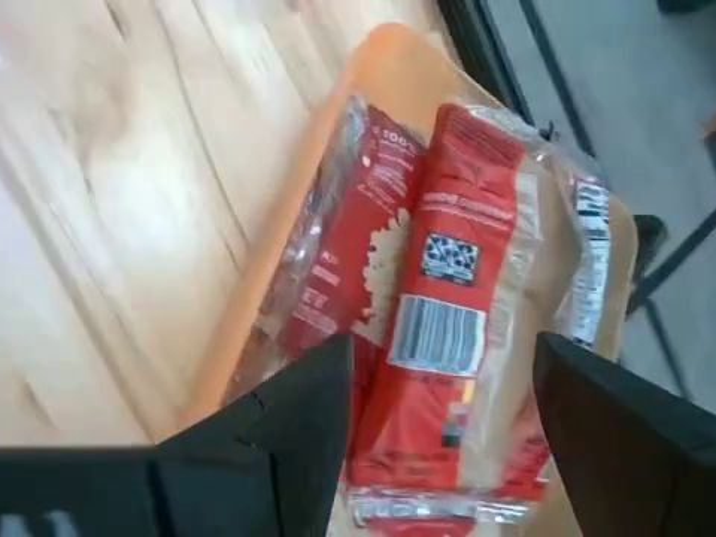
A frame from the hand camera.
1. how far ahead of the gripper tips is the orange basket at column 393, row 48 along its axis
approx. 121 mm
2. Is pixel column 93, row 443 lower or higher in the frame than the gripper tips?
lower
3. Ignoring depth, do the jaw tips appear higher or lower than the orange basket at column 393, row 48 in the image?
lower
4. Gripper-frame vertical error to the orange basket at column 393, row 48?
72 mm up
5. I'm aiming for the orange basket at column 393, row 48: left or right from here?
left
